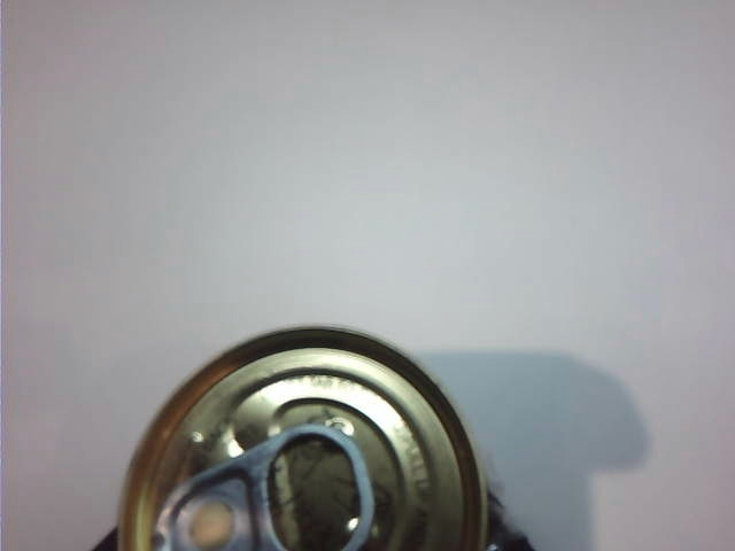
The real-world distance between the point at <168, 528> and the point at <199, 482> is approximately 0.008 metres.
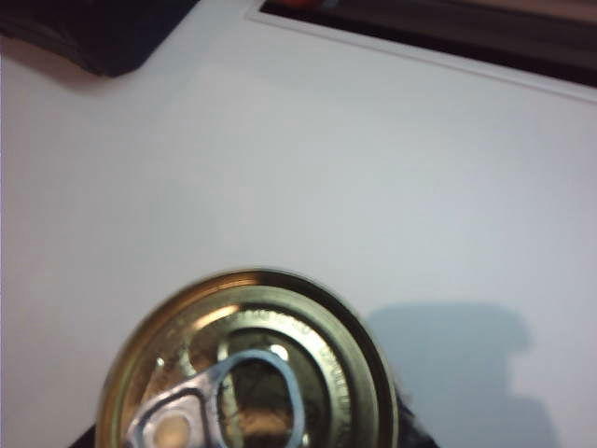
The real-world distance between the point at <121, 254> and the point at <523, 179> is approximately 0.347 metres.
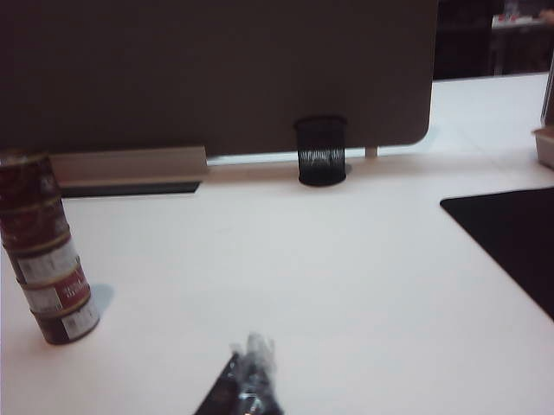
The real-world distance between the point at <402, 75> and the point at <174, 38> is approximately 0.403 metres.
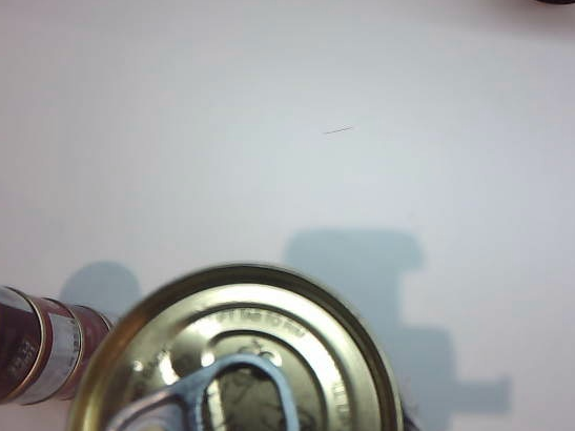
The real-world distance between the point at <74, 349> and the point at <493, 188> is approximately 0.273 metres.
